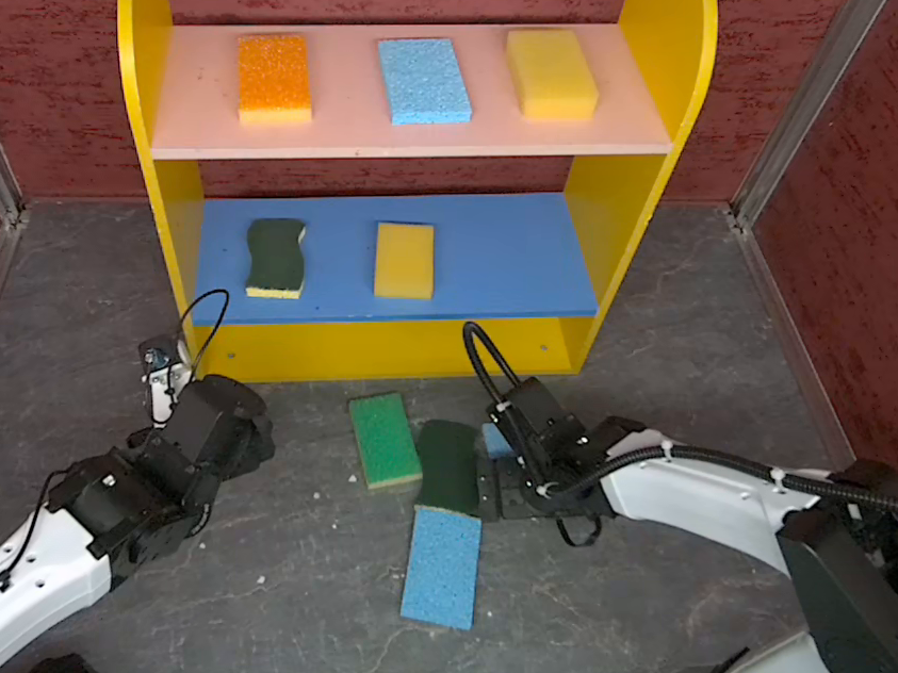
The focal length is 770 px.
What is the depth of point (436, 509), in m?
0.905
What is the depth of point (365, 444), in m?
0.960
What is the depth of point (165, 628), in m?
0.839
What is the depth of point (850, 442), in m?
1.032
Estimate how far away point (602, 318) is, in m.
0.939
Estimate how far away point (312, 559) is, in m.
0.887
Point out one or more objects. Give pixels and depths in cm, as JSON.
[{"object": "dark green wavy sponge", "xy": [447, 449], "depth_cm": 95.8}, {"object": "bright green yellow sponge", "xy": [390, 450], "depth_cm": 95.0}]
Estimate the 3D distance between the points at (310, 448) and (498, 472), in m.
0.248
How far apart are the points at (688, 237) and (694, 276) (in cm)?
8.3
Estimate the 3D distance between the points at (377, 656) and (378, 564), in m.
0.096
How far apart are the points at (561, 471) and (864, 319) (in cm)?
59.0
